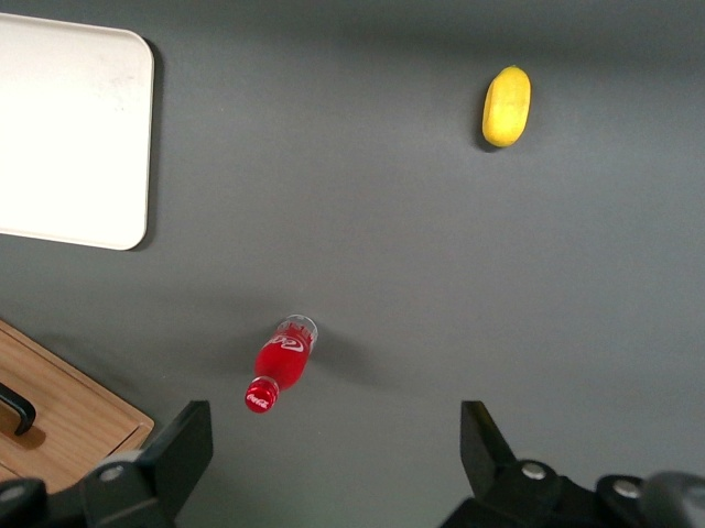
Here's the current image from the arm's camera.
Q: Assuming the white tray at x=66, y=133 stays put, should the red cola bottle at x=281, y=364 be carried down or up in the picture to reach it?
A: up
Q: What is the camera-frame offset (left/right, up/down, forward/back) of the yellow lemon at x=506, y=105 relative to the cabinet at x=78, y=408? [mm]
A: right: 522 millimeters, up: 363 millimeters, back: 67 millimeters
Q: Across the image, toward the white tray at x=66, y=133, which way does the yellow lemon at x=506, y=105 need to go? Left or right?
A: left
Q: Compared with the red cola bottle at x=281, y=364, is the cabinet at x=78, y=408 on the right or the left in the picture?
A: left
